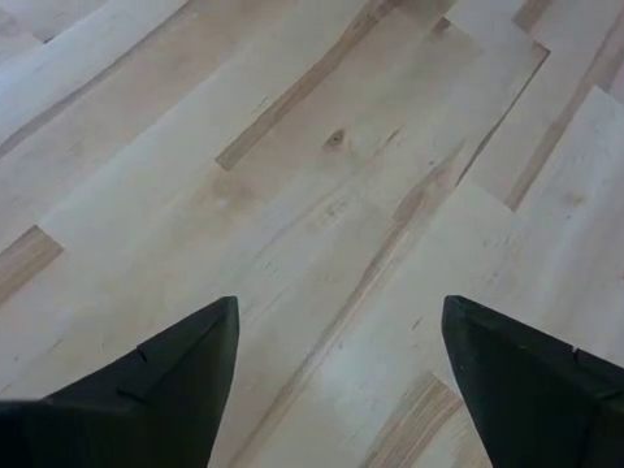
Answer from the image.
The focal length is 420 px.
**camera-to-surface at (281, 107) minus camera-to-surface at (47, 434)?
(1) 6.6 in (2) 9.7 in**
2

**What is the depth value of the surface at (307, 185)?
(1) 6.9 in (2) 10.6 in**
2

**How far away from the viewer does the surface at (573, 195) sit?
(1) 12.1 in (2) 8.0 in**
1

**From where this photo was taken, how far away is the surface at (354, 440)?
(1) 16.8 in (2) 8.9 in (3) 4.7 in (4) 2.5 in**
2

